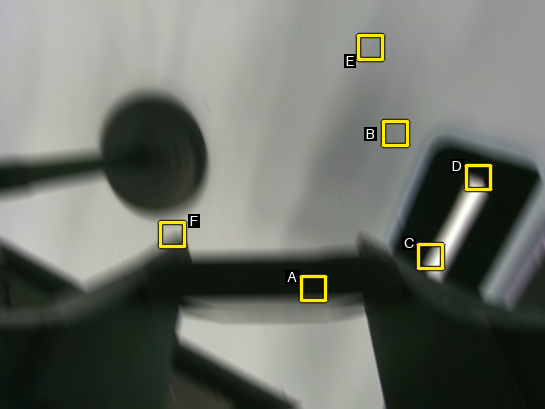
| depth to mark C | 24.5cm. |
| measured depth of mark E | 23.6cm. |
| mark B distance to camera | 24.3cm. |
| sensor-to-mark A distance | 8.7cm. |
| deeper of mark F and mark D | Mark F. |
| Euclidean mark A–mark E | 20.9cm. |
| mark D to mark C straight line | 6.5cm. |
